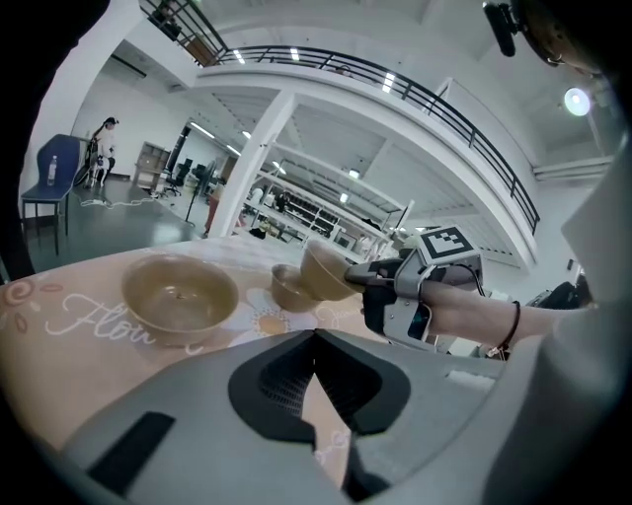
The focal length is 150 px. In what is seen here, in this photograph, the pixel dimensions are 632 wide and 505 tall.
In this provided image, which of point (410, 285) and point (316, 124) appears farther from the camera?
point (316, 124)

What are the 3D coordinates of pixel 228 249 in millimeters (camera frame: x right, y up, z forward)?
(-223, 13, 358)

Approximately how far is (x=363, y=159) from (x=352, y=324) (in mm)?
3494

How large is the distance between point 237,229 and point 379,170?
3089 millimetres

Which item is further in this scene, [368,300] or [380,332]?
[368,300]

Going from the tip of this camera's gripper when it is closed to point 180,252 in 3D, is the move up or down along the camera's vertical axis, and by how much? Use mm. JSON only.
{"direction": "up", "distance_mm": 55}

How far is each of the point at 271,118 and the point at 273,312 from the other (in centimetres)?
229.8

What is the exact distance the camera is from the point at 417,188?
2.70 meters

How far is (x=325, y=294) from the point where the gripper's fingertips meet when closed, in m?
0.10

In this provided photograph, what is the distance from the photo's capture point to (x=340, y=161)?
3.46 m

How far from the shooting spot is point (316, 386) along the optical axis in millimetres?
136

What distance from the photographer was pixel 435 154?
136.2cm

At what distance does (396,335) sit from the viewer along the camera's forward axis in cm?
13.2

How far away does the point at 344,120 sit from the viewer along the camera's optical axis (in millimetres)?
1964

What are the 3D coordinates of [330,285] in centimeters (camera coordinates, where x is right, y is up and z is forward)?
(2.1, -4.2, 19.5)

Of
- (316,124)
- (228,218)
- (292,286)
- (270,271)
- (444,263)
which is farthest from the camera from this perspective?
(316,124)

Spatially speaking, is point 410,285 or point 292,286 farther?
point 292,286

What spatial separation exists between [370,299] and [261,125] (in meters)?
2.31

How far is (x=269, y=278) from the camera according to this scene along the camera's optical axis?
12.76 inches

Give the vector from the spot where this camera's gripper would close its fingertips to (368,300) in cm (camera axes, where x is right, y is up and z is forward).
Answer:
(7.3, -1.6, 10.0)

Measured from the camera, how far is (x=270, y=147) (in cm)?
171.8

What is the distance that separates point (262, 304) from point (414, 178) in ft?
11.14

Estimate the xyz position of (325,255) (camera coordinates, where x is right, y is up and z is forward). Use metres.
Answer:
(0.020, -0.004, 0.268)

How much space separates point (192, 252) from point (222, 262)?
68mm

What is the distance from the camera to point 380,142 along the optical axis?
2.04m

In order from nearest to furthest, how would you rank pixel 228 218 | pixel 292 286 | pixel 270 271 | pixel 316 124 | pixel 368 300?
pixel 368 300, pixel 292 286, pixel 270 271, pixel 228 218, pixel 316 124

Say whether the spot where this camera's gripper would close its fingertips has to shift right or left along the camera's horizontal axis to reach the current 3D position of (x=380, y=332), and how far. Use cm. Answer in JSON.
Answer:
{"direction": "right", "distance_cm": 8.5}
